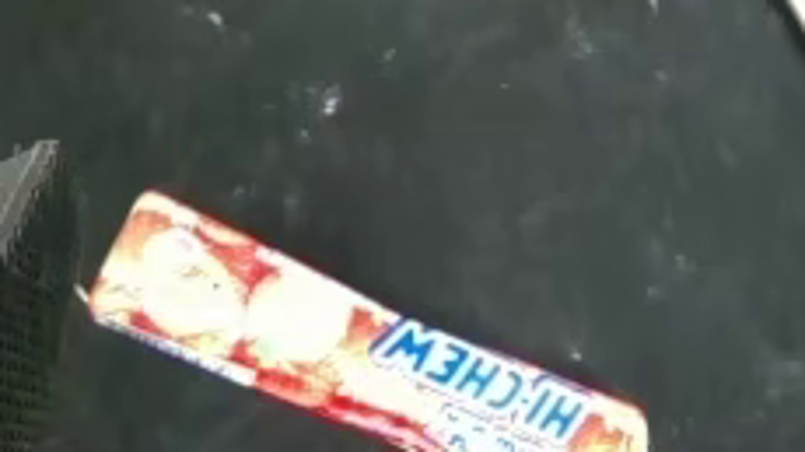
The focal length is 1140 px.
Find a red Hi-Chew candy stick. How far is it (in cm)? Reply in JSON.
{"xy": [201, 292], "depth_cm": 24.7}
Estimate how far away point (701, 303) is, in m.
0.29
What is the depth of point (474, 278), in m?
0.28
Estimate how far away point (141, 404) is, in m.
0.25
